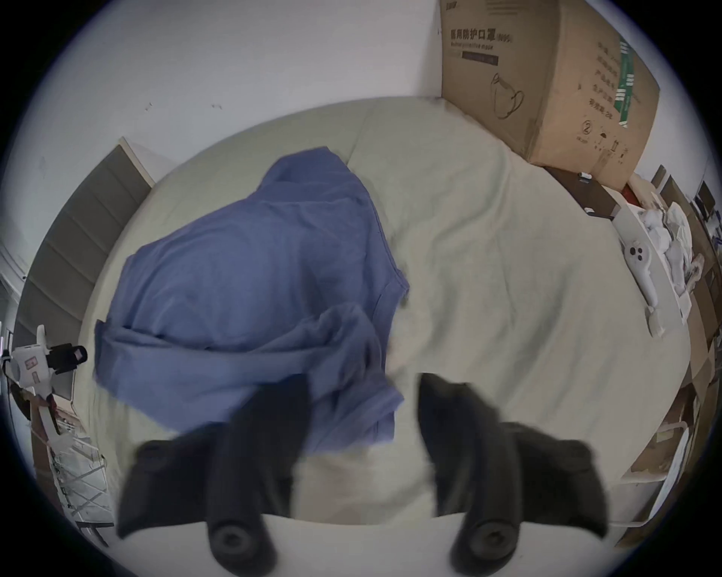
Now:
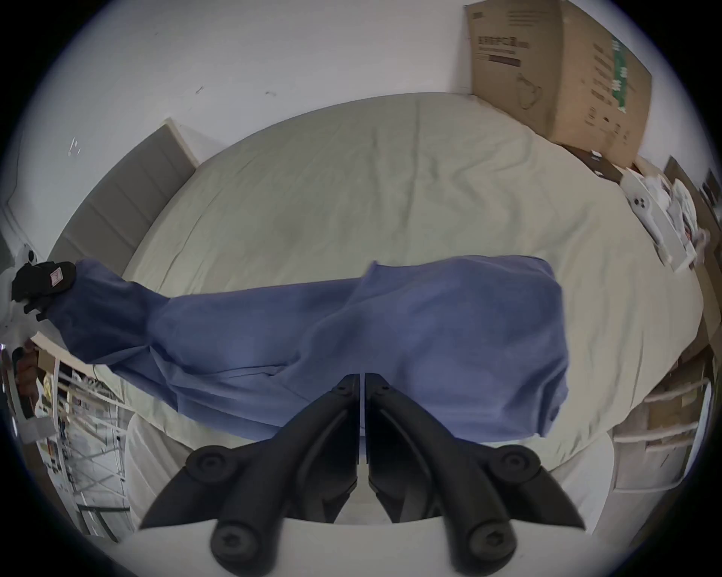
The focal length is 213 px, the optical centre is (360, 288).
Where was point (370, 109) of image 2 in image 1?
[314, 123]
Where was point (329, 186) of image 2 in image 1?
[226, 266]
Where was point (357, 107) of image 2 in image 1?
[303, 120]
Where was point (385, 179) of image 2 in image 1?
[281, 260]
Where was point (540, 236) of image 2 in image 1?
[472, 364]
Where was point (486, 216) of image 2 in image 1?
[393, 337]
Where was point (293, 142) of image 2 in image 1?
[222, 175]
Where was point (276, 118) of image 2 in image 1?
[225, 133]
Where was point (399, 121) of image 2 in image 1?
[336, 143]
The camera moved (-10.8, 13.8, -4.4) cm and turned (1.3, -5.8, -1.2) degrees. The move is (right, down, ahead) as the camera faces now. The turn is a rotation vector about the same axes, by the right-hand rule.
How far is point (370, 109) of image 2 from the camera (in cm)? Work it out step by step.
Match in image 1: (314, 123)
Lens distortion: too large to triangulate
Estimated depth: about 55.8 cm
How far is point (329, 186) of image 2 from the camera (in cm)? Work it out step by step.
Match in image 1: (226, 266)
Lens distortion: too large to triangulate
Estimated depth: about 32.0 cm
